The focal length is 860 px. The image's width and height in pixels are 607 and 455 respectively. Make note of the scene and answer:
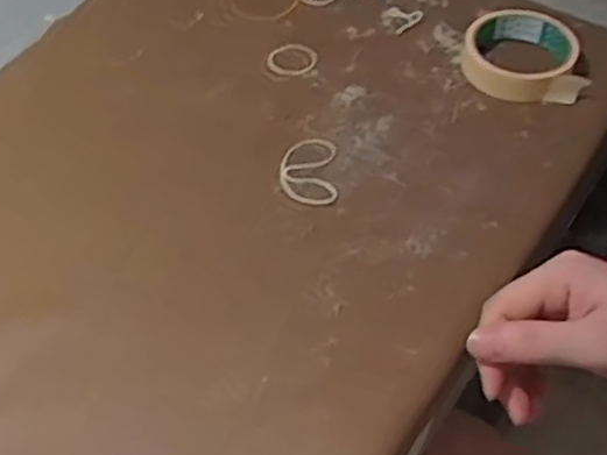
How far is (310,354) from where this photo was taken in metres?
0.561

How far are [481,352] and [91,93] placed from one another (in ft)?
1.472

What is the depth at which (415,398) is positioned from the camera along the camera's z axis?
1.784 ft

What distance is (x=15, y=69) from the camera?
753mm

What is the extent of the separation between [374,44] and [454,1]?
0.339ft

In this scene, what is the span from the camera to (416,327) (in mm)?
571

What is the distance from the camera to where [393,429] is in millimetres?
530

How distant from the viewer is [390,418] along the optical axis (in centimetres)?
53.4

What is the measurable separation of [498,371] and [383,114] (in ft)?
1.020

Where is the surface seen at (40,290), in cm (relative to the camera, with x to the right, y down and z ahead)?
(-19.1, 4.5, 61.7)

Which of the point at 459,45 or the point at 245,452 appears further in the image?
the point at 459,45

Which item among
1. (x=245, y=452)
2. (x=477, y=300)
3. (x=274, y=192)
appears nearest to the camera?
(x=245, y=452)

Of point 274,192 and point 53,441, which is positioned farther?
point 274,192

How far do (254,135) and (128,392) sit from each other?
25.3 cm

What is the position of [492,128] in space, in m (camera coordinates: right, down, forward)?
(0.151, -0.079, 0.701)

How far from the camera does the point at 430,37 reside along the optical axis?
0.763 meters

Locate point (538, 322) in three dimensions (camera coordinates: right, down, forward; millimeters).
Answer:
(116, 47, 430)

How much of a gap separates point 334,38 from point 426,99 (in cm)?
11.3

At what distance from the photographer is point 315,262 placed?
61.0cm

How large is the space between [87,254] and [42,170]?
0.113 metres

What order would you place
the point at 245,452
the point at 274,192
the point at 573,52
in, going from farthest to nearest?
the point at 573,52 > the point at 274,192 > the point at 245,452

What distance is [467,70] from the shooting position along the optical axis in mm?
730

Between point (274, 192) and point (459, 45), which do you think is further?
point (459, 45)
